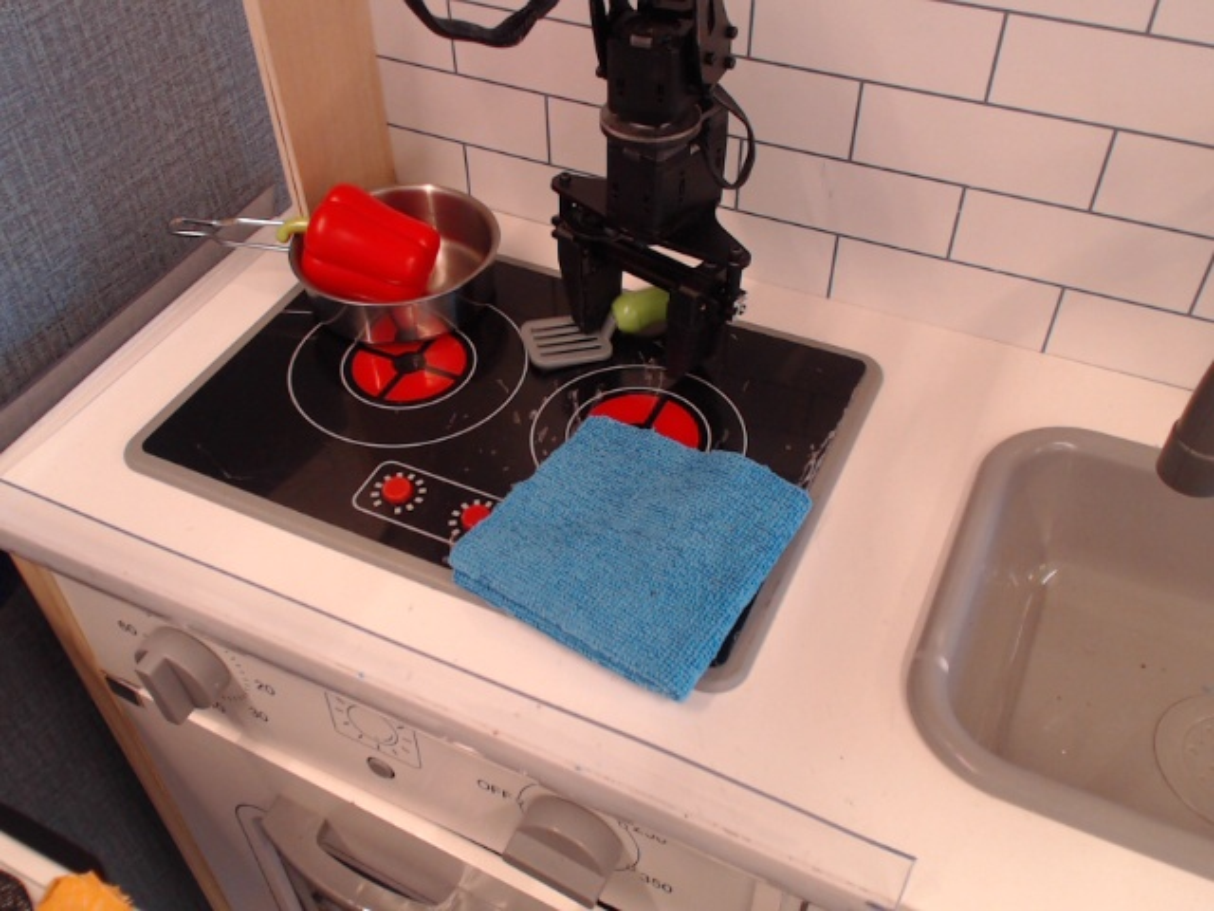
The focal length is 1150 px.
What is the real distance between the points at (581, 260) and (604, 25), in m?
0.106
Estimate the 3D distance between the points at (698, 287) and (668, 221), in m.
0.030
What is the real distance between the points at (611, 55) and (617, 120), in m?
0.025
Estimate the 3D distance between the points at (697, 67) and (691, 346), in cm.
11.5
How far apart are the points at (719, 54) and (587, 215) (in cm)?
9.4
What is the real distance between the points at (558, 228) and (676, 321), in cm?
6.9
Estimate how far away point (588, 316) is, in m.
0.530
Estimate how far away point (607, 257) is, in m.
0.503
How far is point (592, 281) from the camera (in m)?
0.519
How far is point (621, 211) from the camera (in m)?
0.473
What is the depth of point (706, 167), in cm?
47.2
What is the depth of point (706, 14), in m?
0.408
